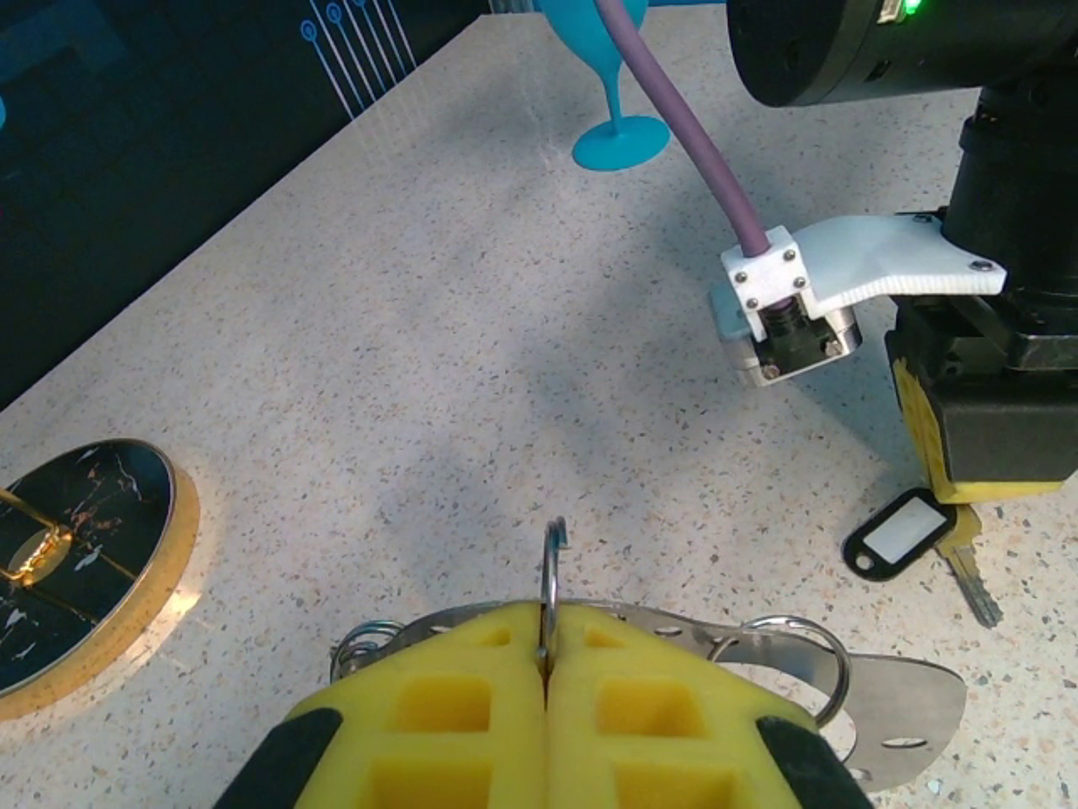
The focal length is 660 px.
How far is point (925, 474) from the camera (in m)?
0.26
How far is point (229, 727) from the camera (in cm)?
27.7
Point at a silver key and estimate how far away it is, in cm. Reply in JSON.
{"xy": [955, 546], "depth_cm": 24.6}
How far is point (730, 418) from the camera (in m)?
0.31
